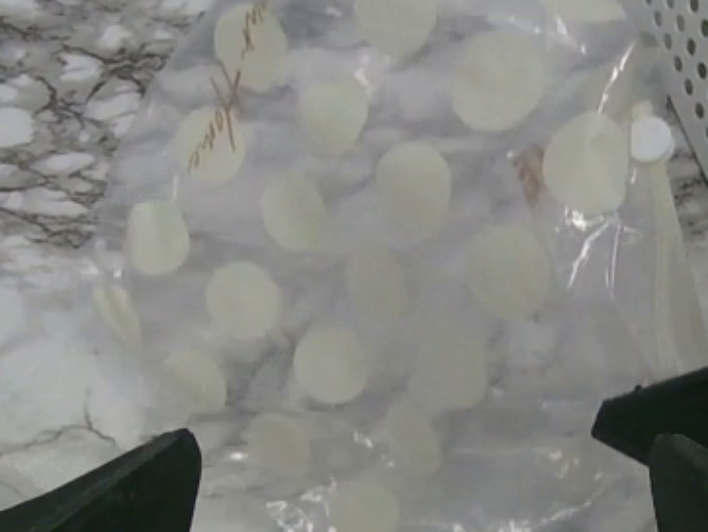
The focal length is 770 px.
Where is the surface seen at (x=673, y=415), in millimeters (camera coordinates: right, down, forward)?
(91, 42, 206)

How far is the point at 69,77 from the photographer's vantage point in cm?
40.4

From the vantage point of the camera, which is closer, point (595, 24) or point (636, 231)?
point (636, 231)

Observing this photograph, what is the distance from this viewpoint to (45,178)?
0.38 meters

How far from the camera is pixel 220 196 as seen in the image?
38.9 cm

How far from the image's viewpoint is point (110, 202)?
1.255ft

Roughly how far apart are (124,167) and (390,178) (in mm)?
128

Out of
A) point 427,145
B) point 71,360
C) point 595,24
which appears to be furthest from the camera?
point 595,24

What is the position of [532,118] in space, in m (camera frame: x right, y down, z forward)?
(0.099, -0.081, 0.423)

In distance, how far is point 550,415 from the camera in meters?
0.36

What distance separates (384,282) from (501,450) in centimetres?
10.0

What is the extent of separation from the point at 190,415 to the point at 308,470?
0.06 m

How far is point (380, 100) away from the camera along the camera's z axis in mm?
417

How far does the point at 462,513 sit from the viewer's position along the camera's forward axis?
1.126 ft

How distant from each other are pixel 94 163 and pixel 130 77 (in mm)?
50

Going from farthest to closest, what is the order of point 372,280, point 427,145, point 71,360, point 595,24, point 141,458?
point 595,24
point 427,145
point 372,280
point 71,360
point 141,458

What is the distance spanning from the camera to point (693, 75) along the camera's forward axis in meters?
0.41

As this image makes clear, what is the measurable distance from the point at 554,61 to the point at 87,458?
1.044 ft

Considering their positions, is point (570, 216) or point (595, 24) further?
point (595, 24)

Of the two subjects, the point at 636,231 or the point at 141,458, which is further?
the point at 636,231

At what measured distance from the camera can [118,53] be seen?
0.41m

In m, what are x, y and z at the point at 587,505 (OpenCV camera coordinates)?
(0.112, 0.115, 0.349)
